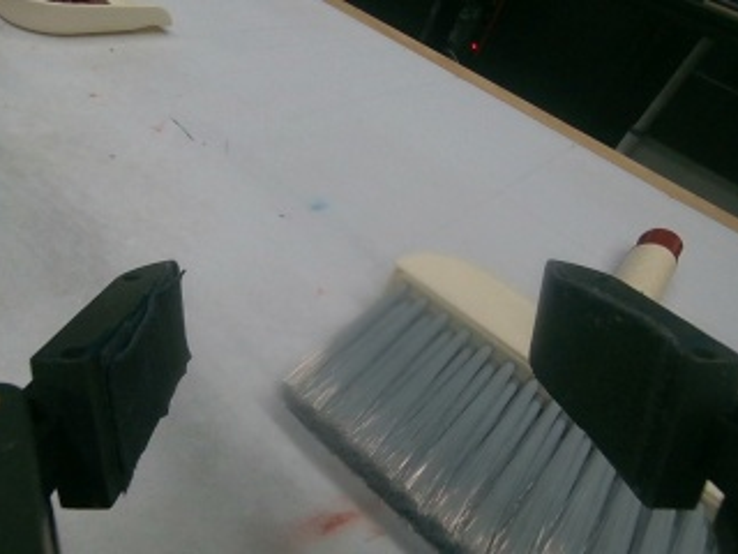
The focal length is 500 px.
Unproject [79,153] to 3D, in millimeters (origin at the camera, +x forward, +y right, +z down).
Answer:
(218, -133, -57)

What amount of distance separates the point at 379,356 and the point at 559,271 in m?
0.090

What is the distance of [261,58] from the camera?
0.358 m

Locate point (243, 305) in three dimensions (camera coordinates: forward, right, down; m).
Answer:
(0.186, -0.048, 0.011)

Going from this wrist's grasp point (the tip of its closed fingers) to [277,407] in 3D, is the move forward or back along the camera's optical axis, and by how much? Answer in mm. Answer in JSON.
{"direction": "forward", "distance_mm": 48}

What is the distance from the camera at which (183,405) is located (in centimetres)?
15.0

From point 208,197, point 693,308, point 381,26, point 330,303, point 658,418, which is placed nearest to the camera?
point 658,418

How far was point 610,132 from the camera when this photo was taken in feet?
5.255

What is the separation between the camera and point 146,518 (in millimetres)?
124

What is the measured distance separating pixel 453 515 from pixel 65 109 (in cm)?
25.1

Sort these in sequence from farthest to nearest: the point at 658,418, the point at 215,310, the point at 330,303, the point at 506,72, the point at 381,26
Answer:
the point at 506,72
the point at 381,26
the point at 330,303
the point at 215,310
the point at 658,418

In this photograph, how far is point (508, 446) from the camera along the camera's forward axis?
164 mm

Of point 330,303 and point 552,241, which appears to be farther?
point 552,241

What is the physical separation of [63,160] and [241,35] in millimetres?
218

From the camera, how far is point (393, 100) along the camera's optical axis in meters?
0.375

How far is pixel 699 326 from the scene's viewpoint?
278 millimetres

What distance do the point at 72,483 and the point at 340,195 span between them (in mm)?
211

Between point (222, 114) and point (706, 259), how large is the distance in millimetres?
315

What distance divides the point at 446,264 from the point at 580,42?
1.717 meters

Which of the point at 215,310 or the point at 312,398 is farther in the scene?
the point at 215,310

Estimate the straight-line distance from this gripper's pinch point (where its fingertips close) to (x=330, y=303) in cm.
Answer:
9.0

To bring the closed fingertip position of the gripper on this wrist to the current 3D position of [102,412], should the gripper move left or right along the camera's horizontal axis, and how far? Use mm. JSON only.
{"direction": "left", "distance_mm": 33}

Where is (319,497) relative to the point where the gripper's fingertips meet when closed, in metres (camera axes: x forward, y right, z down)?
(0.031, -0.012, 0.057)

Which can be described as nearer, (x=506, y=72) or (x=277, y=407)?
(x=277, y=407)

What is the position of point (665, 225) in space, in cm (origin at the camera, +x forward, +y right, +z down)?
(35.9, 20.0, -3.5)

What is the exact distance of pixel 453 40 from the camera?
1865mm

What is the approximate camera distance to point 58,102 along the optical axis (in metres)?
0.240
